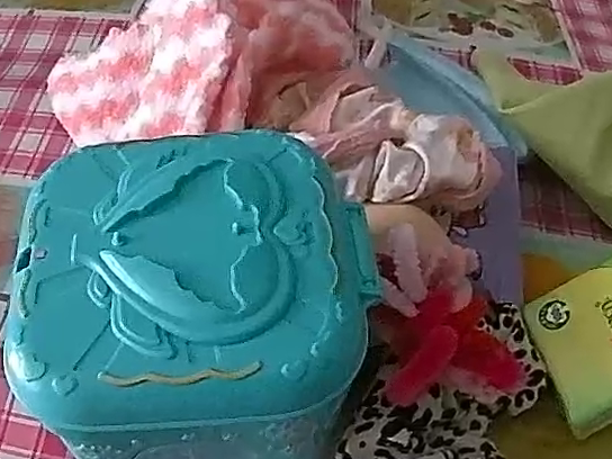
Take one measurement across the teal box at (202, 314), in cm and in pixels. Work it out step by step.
Physical size ≈ 8.1 cm
Opposite edges: (4, 323), (373, 307)
Size in the image = √((373 - 4)² + (323 - 307)²) = 369 px
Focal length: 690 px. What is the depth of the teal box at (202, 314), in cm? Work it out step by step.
Distance = focal length · physical size / size in the image = 690 · 8.1 / 369 = 15.1 cm
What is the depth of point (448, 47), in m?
0.32
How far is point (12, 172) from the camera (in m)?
0.29
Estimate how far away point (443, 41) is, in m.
0.32
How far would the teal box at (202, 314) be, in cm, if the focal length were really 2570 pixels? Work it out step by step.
Distance = focal length · physical size / size in the image = 2570 · 8.1 / 369 = 56.4 cm
